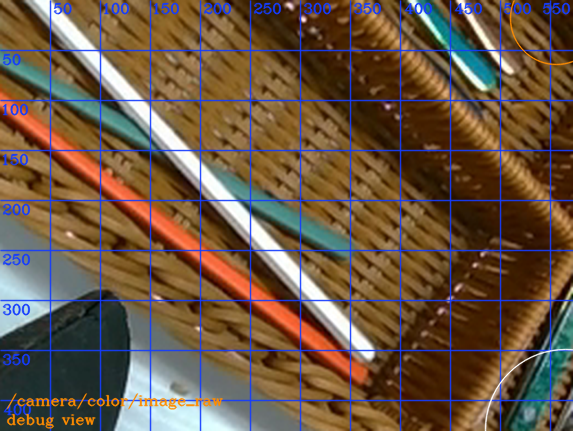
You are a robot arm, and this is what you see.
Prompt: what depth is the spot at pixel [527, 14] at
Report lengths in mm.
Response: 336

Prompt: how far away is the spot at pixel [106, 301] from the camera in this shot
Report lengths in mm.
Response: 145

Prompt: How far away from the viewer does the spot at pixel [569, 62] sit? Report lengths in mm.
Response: 345

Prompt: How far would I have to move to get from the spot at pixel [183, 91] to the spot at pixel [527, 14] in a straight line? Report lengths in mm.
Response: 143

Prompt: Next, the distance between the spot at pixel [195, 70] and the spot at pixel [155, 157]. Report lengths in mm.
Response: 32

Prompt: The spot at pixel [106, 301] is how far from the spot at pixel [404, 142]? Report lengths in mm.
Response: 185

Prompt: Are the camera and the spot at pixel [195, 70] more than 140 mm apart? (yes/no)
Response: yes

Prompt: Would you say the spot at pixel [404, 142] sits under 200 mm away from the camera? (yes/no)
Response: no

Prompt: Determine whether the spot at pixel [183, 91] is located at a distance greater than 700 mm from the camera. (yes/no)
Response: no

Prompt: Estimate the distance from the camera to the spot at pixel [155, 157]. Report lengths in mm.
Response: 285

